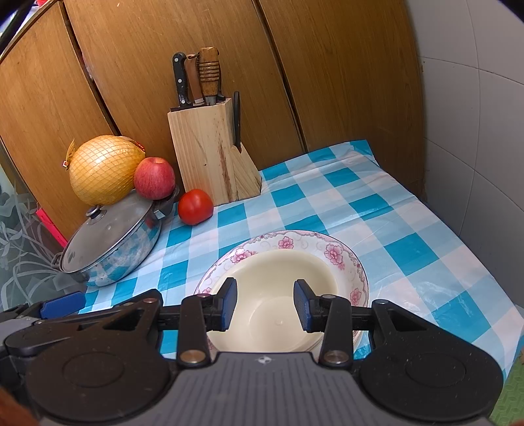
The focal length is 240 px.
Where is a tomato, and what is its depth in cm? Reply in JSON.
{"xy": [195, 204], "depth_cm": 43.3}
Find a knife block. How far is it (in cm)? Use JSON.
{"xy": [212, 164], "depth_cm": 43.9}
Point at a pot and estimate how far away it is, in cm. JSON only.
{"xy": [117, 235], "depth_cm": 35.6}
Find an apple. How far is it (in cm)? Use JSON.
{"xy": [153, 173], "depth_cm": 38.9}
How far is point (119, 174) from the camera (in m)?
0.387
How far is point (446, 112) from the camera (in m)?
0.426
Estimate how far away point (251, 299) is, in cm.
24.7
